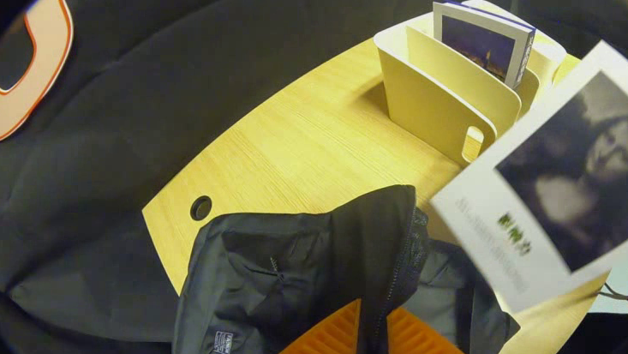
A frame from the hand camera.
the wooden table near (297, 141) range from camera: 0.550 meters
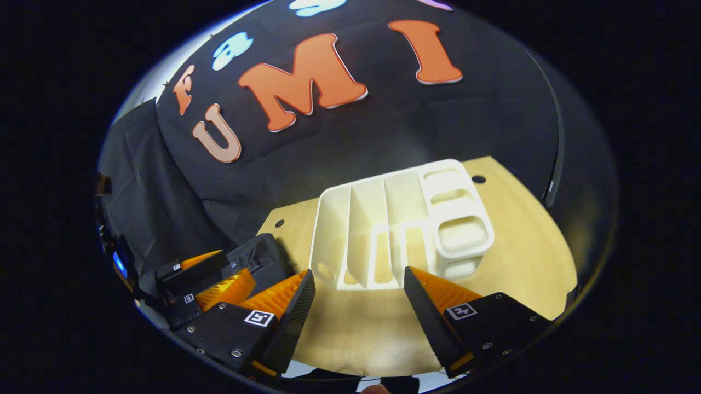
the schoolbag near (263, 256) range from camera: 0.512 meters
